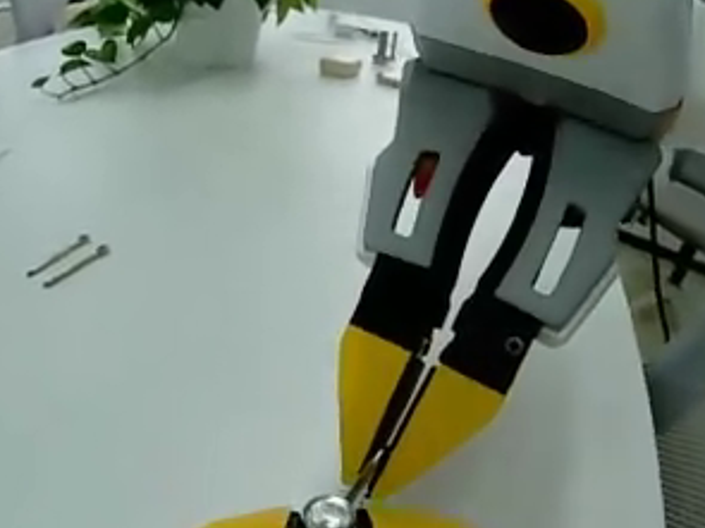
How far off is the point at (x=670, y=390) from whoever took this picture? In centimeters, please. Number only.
25.9
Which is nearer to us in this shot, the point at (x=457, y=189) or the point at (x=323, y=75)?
point at (x=457, y=189)
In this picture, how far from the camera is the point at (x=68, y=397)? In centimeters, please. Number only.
20.1
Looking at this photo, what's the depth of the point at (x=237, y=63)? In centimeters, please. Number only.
75.6
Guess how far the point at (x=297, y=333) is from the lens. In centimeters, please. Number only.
26.4
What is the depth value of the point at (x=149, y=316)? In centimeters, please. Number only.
25.6
